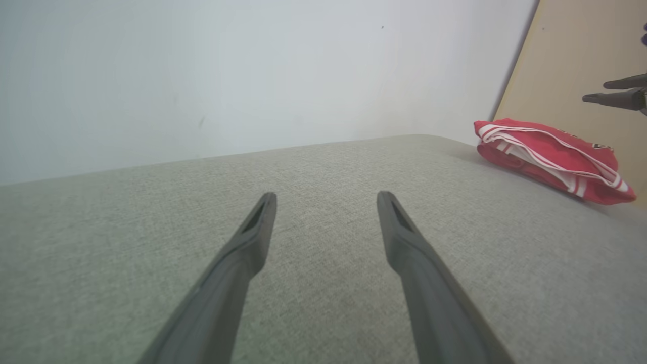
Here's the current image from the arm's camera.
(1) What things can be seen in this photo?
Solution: Folded red and white cloth, grey surface, pale wall, tan panel, dark gripper fingers
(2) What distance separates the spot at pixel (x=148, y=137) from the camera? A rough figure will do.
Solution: It's 0.35 metres away.
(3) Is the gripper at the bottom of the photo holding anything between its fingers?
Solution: No, nothing
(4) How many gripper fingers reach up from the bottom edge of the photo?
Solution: Two
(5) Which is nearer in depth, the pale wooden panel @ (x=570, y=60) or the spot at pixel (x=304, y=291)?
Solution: Pretty sure it's the spot at pixel (x=304, y=291).
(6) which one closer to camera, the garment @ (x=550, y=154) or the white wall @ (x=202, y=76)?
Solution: It's the garment.
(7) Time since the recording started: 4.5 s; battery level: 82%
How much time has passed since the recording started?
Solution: 4.5 s have passed since the recording started.
